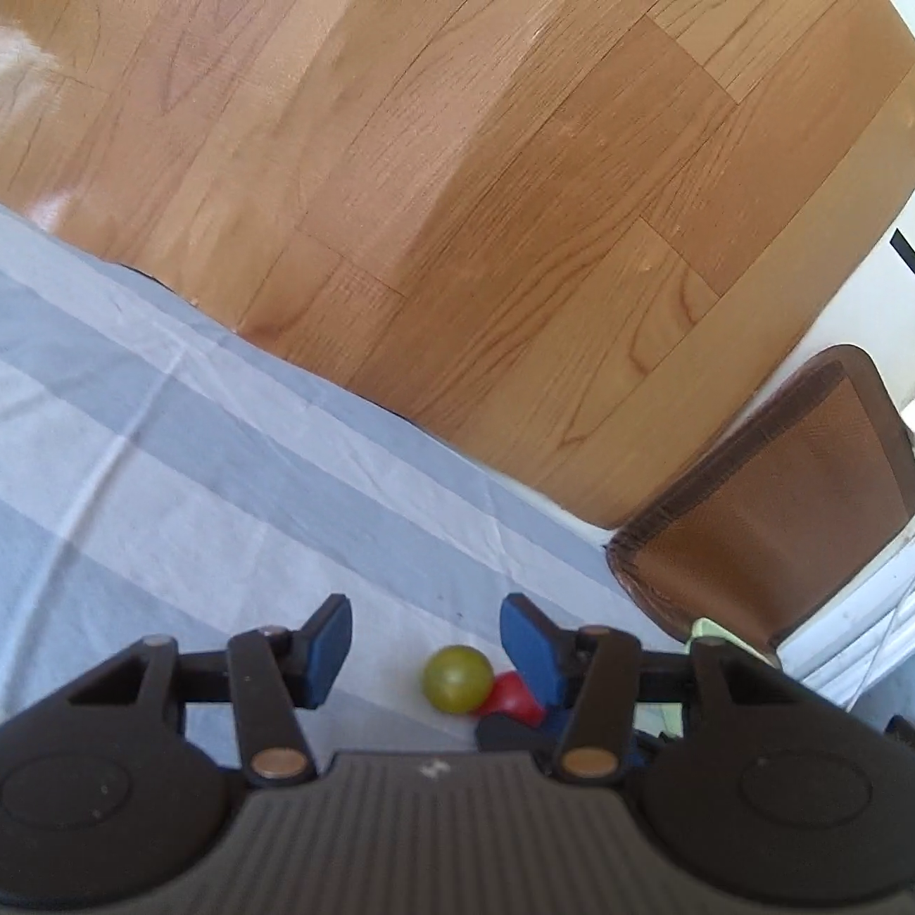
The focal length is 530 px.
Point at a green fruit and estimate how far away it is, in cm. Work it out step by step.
Position in the image: (457, 678)
Opposite edges: (421, 679), (493, 679)
Span in pixels = 493 - 421 = 72 px
Actual span ~ 2.8 cm
Distance = focal length * actual span / span in pixels = 530 * 2.8 / 72 = 20.6 cm
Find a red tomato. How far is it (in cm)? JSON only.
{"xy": [509, 697], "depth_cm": 19.9}
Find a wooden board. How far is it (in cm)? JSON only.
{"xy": [555, 230], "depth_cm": 31.0}
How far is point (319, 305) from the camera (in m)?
0.335
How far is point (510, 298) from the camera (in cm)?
33.9
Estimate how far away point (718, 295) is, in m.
0.330
